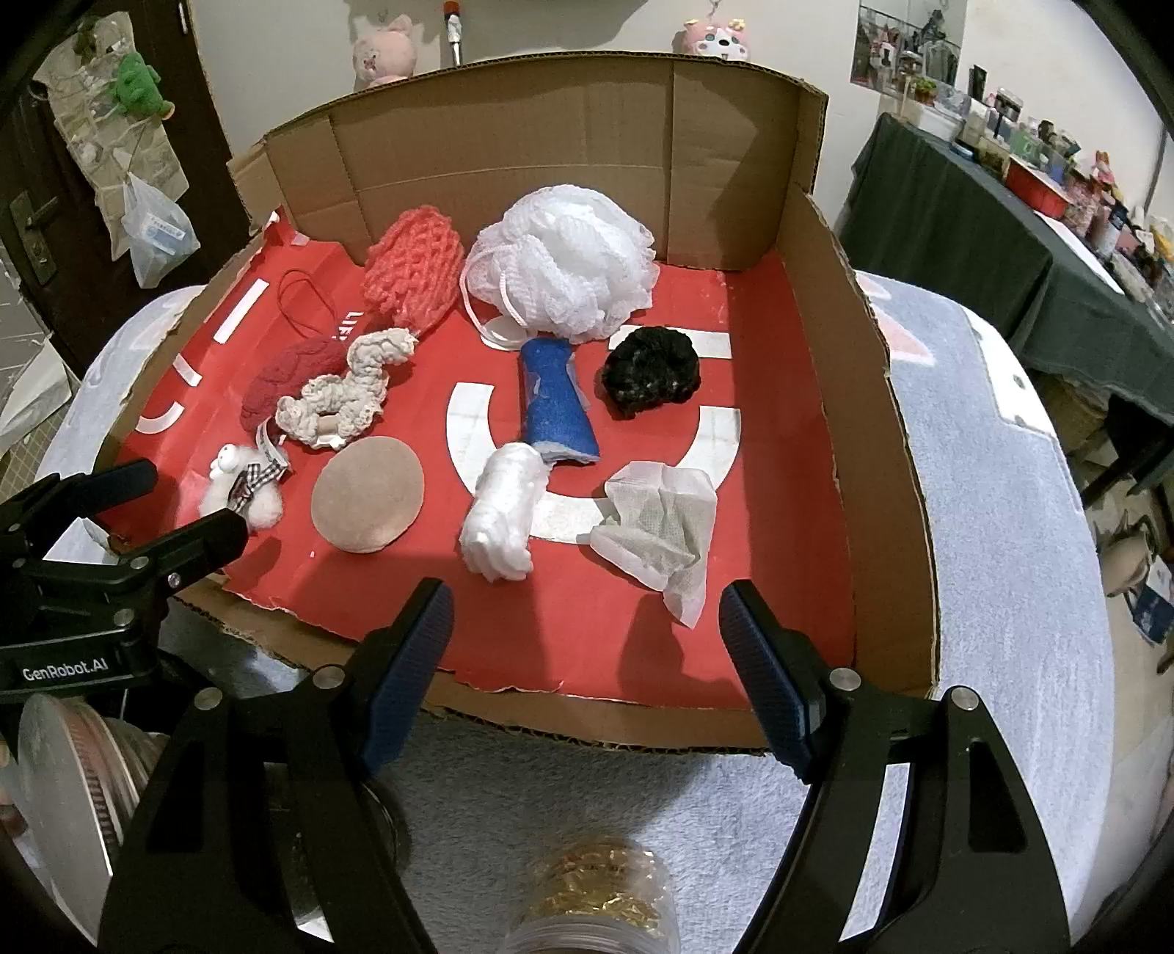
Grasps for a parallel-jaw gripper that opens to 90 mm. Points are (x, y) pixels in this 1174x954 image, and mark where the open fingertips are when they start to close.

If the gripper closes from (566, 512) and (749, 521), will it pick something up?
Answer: Yes

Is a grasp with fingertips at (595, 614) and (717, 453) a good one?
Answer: Yes

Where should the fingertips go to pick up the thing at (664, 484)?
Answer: [[565, 528], [734, 555]]

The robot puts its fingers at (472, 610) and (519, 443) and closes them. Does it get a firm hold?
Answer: Yes

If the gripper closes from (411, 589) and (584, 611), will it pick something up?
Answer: No

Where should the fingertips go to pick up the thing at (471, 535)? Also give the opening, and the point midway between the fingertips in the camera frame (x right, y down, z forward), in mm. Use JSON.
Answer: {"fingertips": [[456, 514], [567, 531]], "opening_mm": 45, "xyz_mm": [-28, 21, 170]}

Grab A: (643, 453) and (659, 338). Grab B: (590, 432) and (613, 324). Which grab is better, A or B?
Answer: A

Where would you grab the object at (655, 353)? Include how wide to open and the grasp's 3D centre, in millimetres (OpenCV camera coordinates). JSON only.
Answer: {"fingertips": [[597, 357], [664, 427]], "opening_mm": 51, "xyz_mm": [21, -35, 201]}

